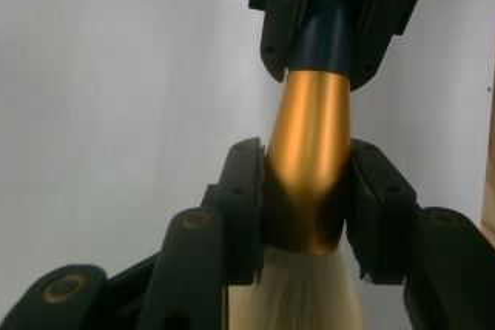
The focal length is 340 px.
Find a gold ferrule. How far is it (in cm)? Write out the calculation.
Position in the image: (304, 187)
Edge pixels: (299, 251), (316, 71)
Span in the image = √((316 − 299)² + (251 − 71)²) = 181 px
Real span ≈ 4.0 cm
Depth = focal length × real span / span in the image = 340 × 4.0 / 181 = 7.5 cm
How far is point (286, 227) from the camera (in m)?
0.074
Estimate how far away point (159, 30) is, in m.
0.158
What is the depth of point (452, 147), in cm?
17.0
